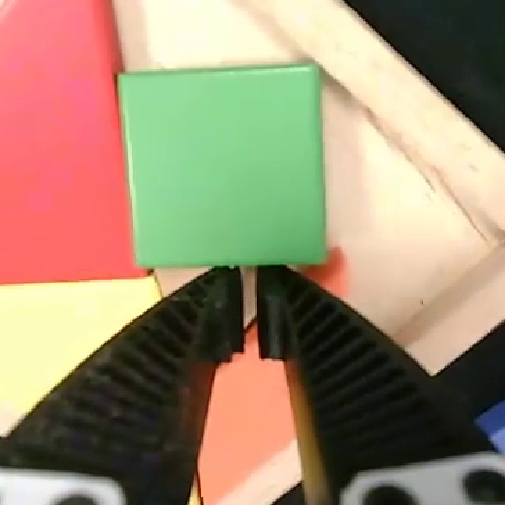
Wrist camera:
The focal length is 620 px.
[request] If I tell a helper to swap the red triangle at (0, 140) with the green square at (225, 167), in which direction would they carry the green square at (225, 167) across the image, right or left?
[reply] Left
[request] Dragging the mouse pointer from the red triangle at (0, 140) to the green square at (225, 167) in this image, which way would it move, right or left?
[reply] Right
